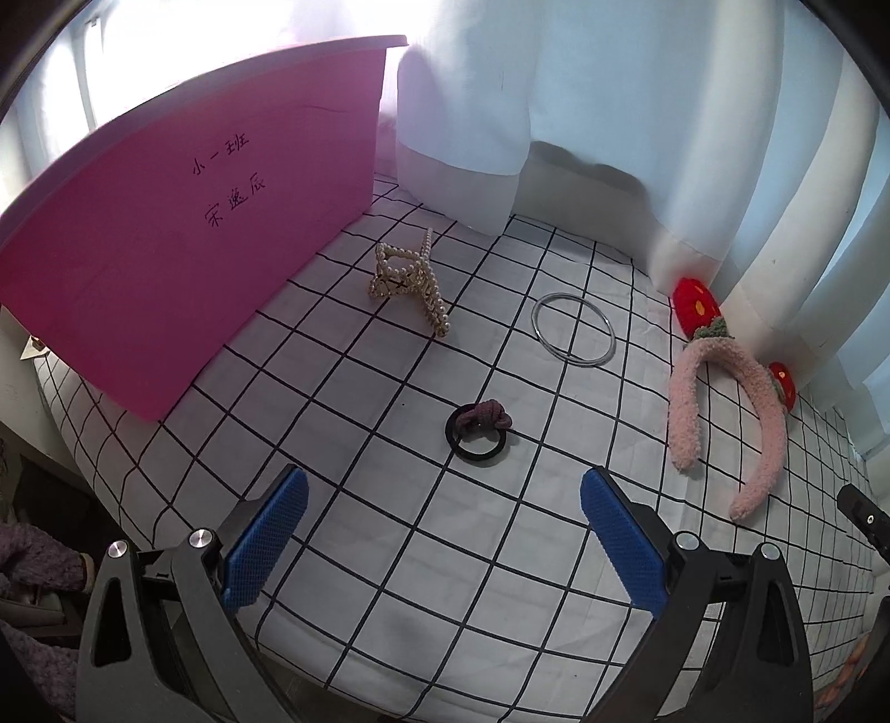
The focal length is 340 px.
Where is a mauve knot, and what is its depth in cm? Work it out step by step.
Location: (489, 415)
Opposite edges: (456, 421), (506, 413)
Size in the image = √((506 - 456)² + (421 - 413)²) = 51 px
Physical size ≈ 3.0 cm
Distance from the camera = focal length · physical size / size in the image = 340 · 3.0 / 51 = 20.0 cm
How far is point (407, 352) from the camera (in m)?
0.233
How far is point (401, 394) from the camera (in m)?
0.216
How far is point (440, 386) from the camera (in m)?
0.221
